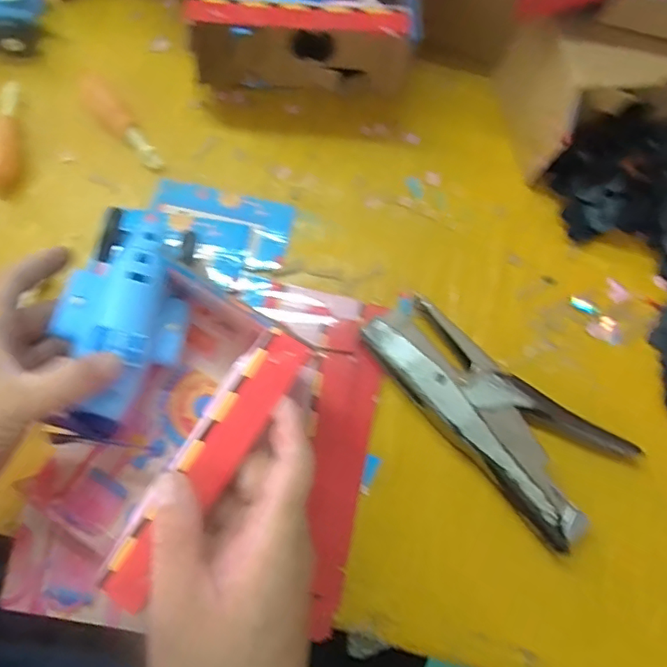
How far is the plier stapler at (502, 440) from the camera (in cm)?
36.7
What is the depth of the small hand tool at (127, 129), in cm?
43.4
